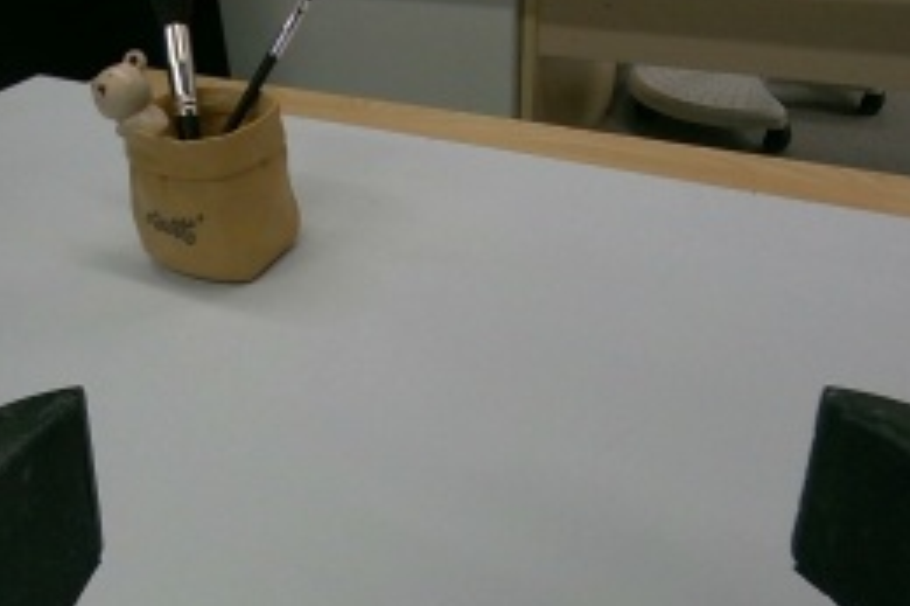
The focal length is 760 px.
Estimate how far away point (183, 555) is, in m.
0.254
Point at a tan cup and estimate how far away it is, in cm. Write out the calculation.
Location: (215, 211)
Endpoints: (135, 203), (286, 174)
Span in pixels = √((286 − 135)² + (203 − 174)²) = 154 px
Actual span ≈ 7.6 cm
Distance from the camera = focal length × actual span / span in pixels = 760 × 7.6 / 154 = 37.5 cm
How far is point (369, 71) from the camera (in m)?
1.633
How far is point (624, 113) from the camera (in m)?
2.013
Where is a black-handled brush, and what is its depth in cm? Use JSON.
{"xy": [173, 8], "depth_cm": 36.8}
